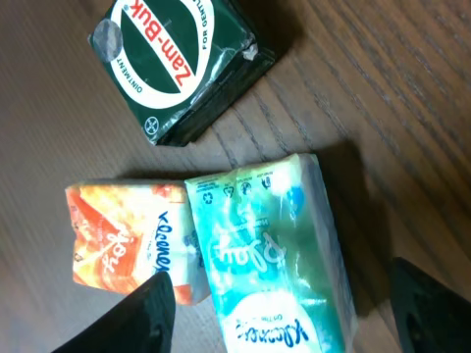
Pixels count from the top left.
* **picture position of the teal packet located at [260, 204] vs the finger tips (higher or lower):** Higher.
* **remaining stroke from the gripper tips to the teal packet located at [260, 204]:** 2.8 cm.
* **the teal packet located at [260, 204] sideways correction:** Left by 0.4 cm.
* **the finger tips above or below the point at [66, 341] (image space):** Above.
